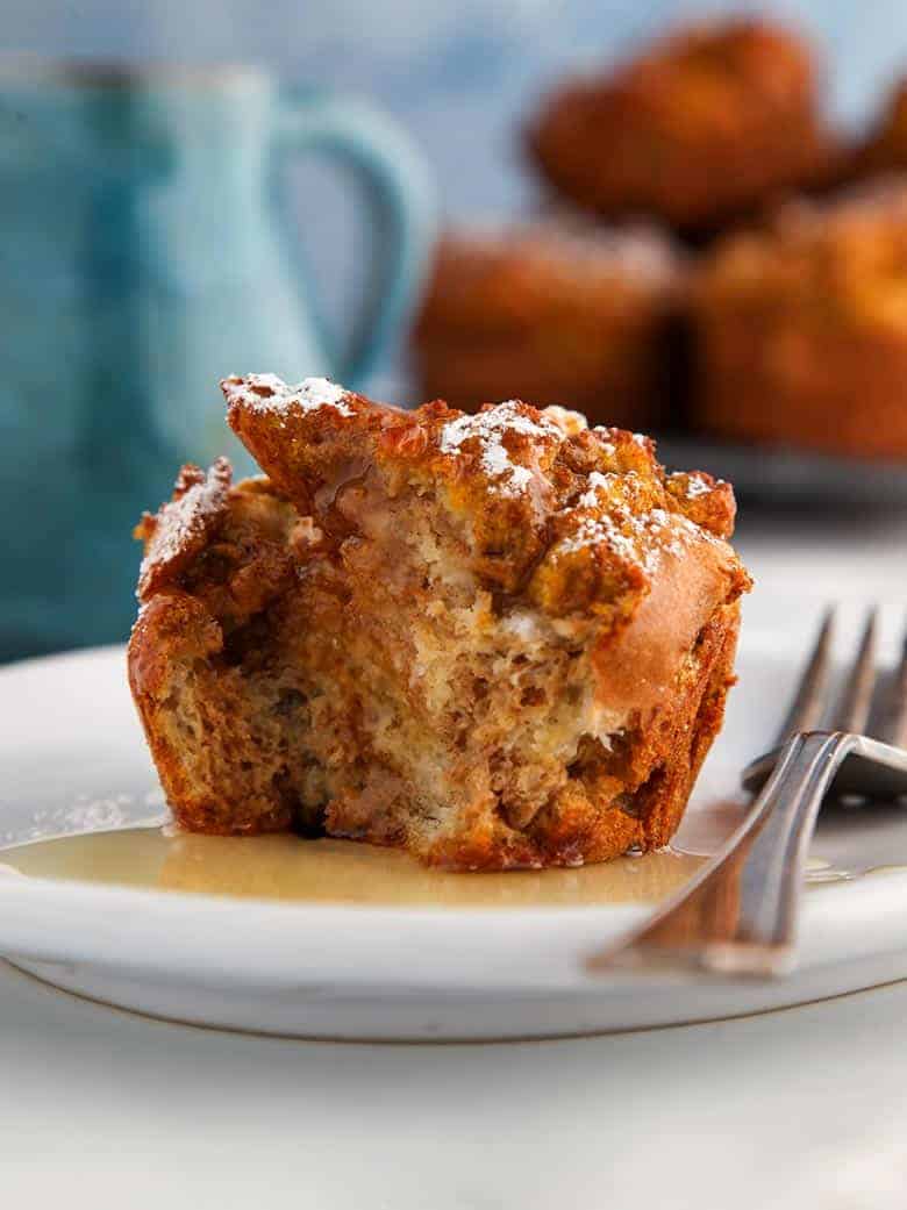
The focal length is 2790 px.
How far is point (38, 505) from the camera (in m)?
0.480
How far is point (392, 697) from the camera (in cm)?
32.9
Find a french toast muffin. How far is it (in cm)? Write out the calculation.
Position in the image: (434, 630)
Opposite edges: (138, 616), (734, 645)
Span in the image = sqrt((734 - 138)^2 + (645 - 616)^2) = 597 px
Actual span ≈ 6.8 cm
Depth = focal length * actual span / span in the image = 2790 * 6.8 / 597 = 31.8 cm
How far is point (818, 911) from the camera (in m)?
0.272
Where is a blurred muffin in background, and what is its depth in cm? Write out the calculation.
Position in the image: (691, 129)
Opposite edges: (533, 158), (819, 106)
Span in the image = sqrt((819 - 533)^2 + (158 - 106)^2) = 291 px
Actual span ≈ 8.0 cm
Depth = focal length * actual span / span in the image = 2790 * 8.0 / 291 = 76.7 cm
